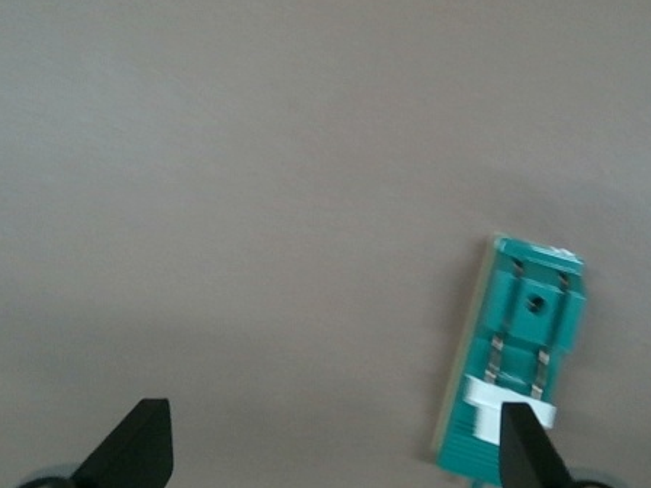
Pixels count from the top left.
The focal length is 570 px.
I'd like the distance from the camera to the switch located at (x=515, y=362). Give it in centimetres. 25.9 cm
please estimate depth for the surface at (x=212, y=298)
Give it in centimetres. 32.3 cm
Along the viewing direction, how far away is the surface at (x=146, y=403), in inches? 6.0 in
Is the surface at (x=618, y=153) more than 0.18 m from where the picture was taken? yes
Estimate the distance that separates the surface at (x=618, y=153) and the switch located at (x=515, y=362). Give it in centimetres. 13.1 cm
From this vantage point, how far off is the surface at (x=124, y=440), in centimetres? 13.4 cm
